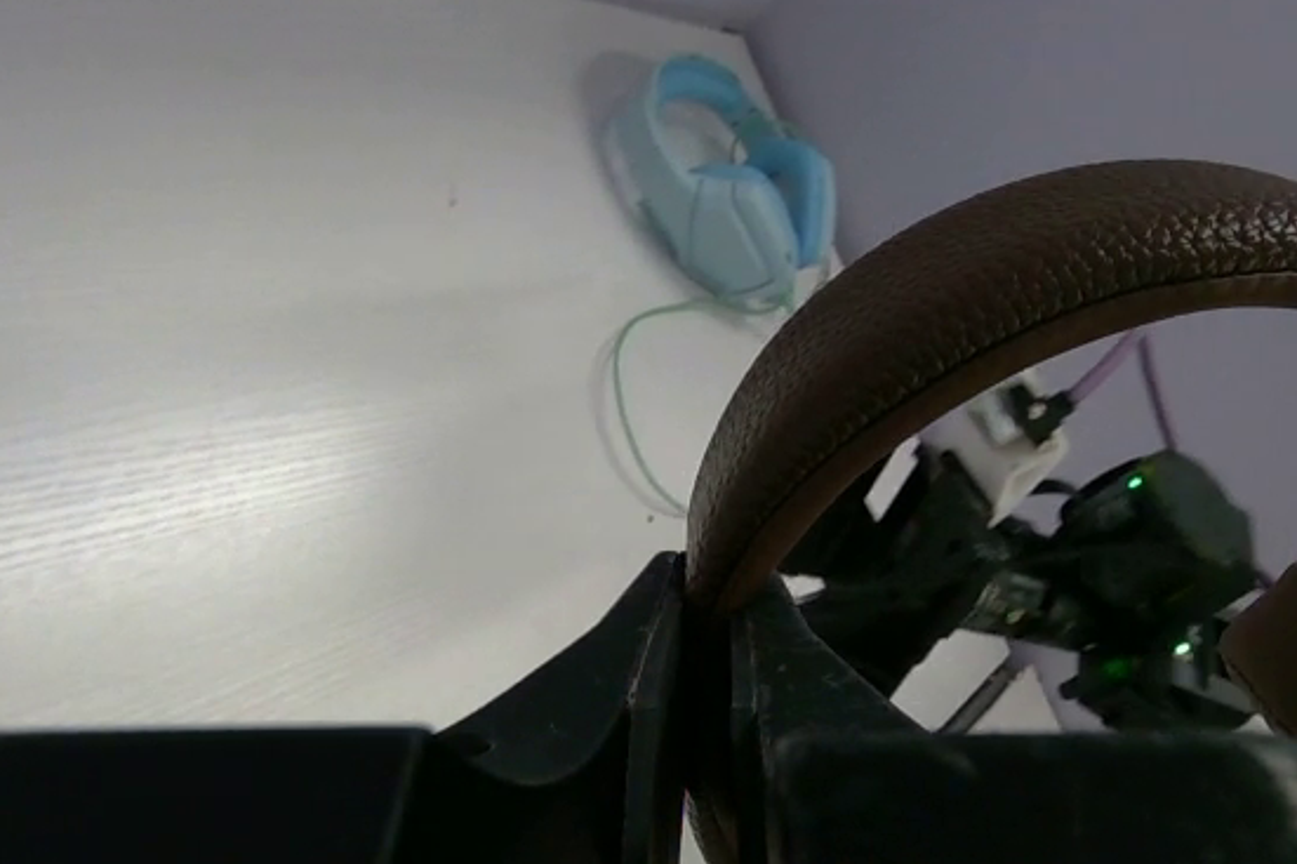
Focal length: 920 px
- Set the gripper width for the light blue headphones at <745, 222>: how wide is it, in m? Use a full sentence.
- The width across the light blue headphones at <745, 222> works out to 0.193 metres.
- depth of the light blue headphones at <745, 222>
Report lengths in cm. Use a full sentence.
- In camera coordinates, the light blue headphones at <745, 222> has a depth of 69.8 centimetres.
